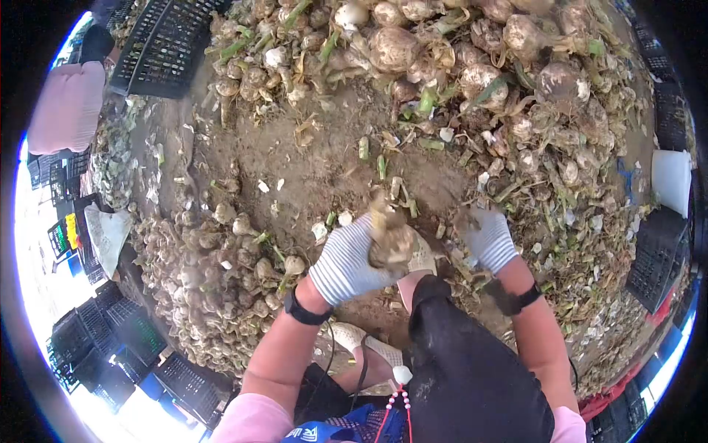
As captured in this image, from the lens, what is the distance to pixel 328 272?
0.271 meters

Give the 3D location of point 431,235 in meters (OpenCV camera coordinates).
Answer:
(0.142, 0.030, 0.454)

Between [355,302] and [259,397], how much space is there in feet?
1.255

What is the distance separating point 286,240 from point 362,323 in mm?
299

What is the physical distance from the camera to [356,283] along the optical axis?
263 mm

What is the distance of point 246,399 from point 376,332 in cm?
42.6

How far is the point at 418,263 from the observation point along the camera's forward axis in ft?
1.456

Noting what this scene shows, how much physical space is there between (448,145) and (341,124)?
0.723ft

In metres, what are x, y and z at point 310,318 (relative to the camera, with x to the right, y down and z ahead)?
(-0.068, 0.125, 0.268)

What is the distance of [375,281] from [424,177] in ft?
0.820

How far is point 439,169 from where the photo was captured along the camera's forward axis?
1.369 ft

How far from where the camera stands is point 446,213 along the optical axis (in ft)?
1.444

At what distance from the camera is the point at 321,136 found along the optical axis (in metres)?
0.440

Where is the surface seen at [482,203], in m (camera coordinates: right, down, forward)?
(0.242, -0.035, 0.412)

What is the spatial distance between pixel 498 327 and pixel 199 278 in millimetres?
829

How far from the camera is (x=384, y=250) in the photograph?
267 mm

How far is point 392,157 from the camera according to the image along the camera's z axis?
0.431 m

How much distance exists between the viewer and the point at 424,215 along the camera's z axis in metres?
0.451
